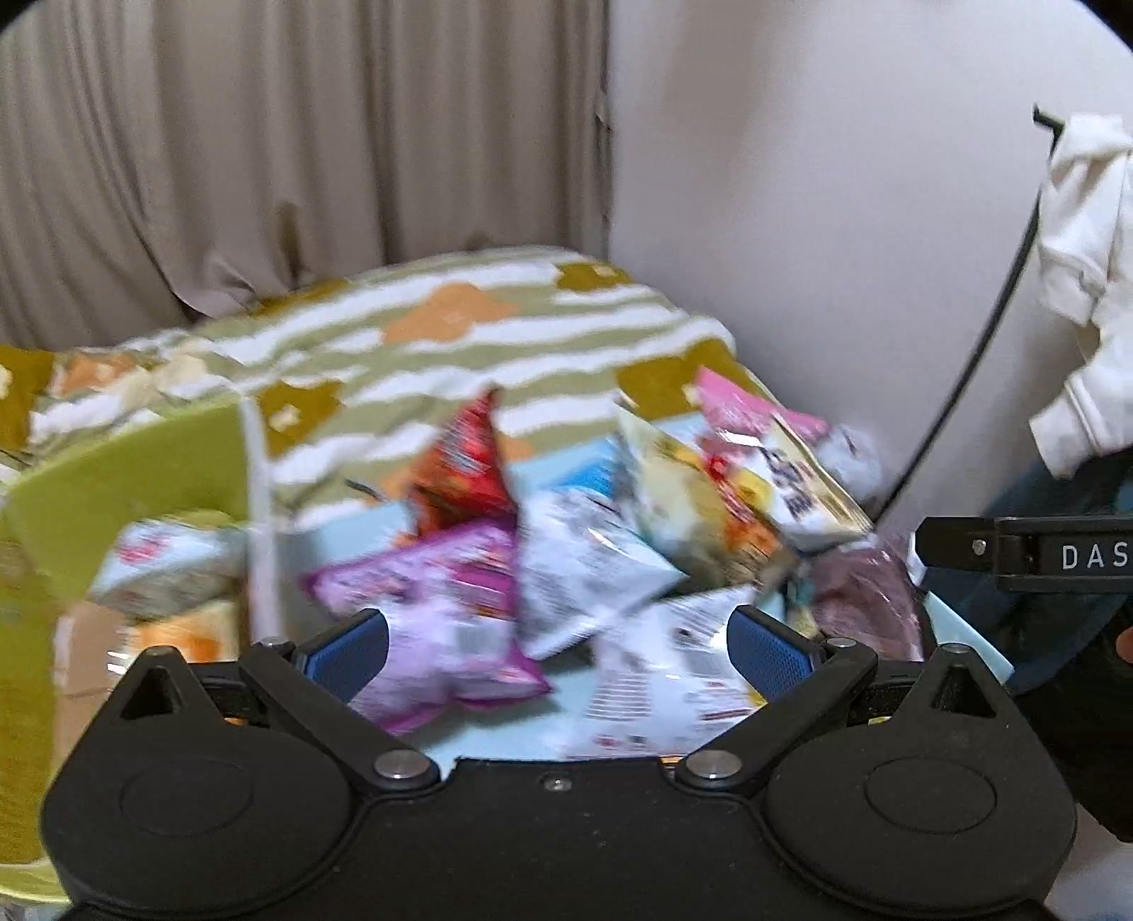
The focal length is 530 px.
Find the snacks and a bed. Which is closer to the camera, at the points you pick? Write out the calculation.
Snacks: at (602, 538), depth ≈ 29.5 cm
Bed: at (453, 333), depth ≈ 95.5 cm
Depths: 29.5 < 95.5
Closer to the camera: snacks
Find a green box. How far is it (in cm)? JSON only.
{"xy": [134, 482], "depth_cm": 30.2}
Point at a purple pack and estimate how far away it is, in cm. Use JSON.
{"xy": [432, 602], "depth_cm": 25.9}
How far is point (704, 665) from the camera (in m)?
0.243
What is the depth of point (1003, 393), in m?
0.584
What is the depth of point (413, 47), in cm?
92.8
